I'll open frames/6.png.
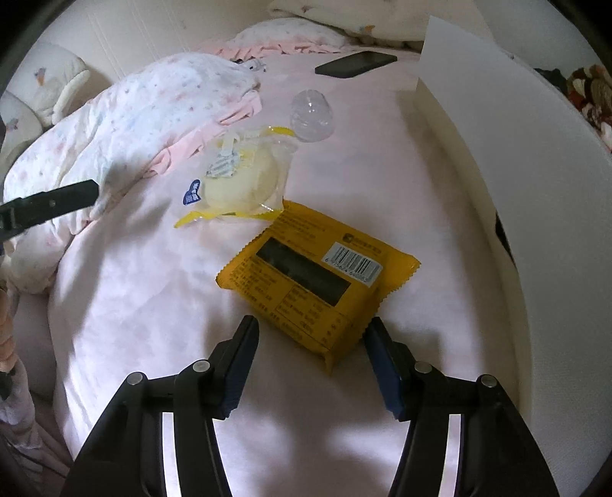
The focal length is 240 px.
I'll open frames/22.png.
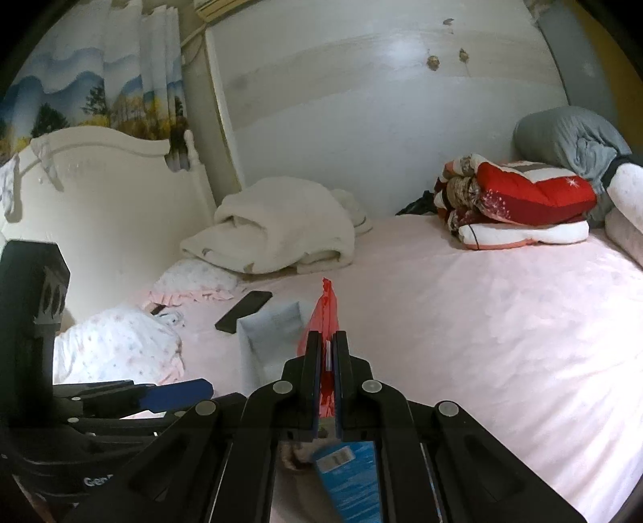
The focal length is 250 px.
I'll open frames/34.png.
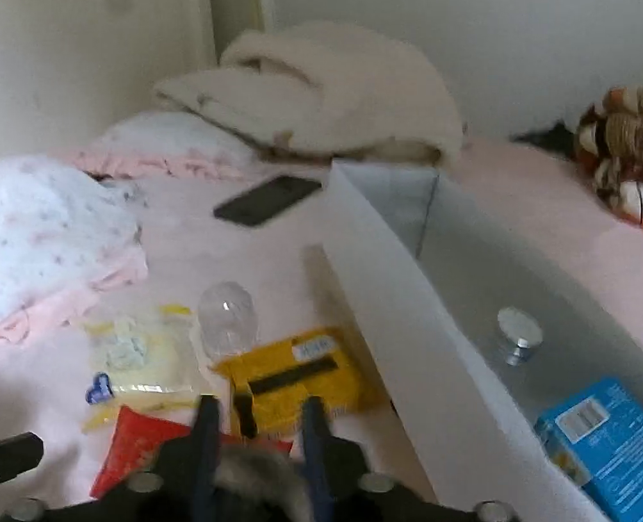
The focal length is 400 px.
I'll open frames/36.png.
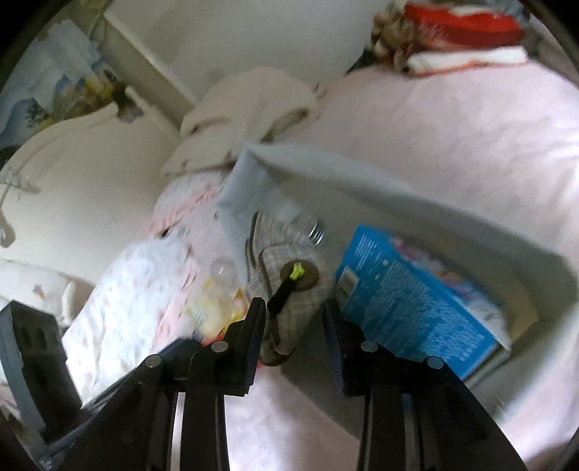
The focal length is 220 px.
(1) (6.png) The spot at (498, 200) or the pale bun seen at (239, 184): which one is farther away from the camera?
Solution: pale bun seen at (239, 184)
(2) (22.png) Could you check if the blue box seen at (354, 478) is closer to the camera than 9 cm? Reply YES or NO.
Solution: NO
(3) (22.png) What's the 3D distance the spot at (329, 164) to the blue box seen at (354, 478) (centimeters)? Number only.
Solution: 116.7
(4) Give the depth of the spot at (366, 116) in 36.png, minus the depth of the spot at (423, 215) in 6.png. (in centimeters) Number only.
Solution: 27.0
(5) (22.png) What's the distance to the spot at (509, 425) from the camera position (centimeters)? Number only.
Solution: 18.1
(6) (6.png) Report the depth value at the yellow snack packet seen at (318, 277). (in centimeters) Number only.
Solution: 13.1
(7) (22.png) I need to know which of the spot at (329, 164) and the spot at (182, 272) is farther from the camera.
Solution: spot at (329, 164)
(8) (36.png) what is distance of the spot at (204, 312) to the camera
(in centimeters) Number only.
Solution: 29.3
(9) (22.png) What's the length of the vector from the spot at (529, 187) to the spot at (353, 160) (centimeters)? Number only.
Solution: 79.7
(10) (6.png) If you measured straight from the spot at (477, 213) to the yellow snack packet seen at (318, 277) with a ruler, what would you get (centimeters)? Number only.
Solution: 12.9
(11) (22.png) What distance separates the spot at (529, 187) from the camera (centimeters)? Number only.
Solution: 44.1
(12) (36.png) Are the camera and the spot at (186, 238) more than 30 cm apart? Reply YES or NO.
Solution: YES
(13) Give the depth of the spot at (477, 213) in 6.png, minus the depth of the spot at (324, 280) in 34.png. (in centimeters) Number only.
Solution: -23.5
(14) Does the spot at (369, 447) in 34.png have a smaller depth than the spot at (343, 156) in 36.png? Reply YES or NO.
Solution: YES
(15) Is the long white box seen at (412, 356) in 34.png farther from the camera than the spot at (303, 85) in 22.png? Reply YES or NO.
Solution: NO
